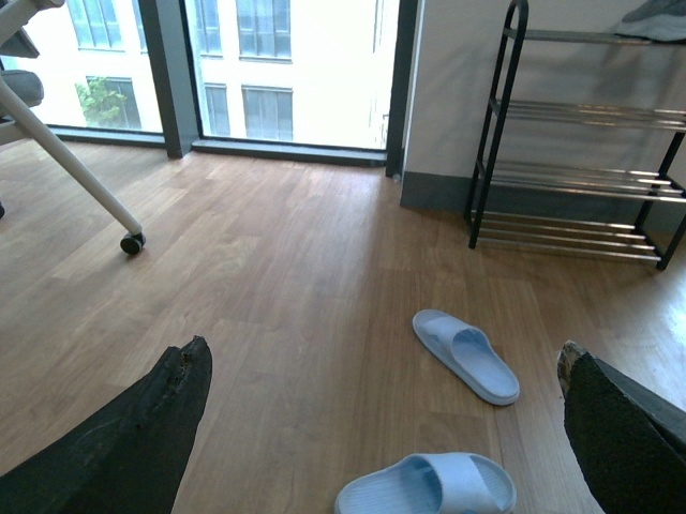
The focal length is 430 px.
Q1. Someone named the side of the grey sneaker that the pale blue-white slide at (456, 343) is on and got it right. Which side did they name, left or right?
[1] left
[2] right
A1. 1

Q2. If the grey sneaker and the pale blue-white slide were accidentally swapped, on which side of the grey sneaker would the pale blue-white slide then be, left or right?
[1] right
[2] left
A2. 1

